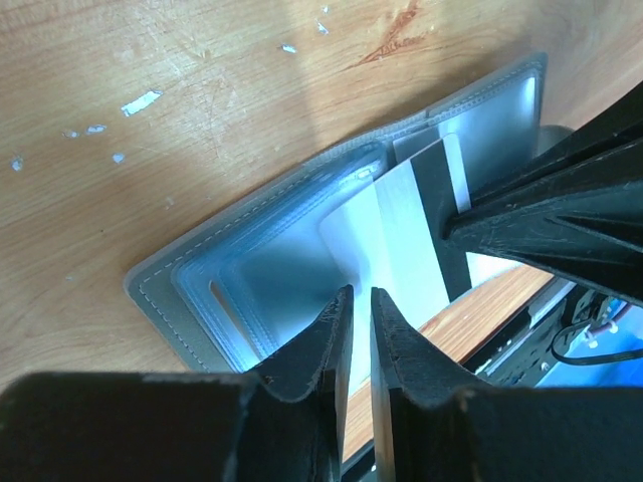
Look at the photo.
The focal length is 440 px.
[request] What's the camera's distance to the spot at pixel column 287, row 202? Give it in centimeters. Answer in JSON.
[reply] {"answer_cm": 12.8}
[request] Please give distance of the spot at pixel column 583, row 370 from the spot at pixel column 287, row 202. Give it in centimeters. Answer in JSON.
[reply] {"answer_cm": 53.3}
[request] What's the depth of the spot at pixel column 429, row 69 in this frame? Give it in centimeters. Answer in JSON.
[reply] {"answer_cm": 14.1}
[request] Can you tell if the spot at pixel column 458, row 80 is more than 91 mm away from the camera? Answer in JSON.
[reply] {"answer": true}
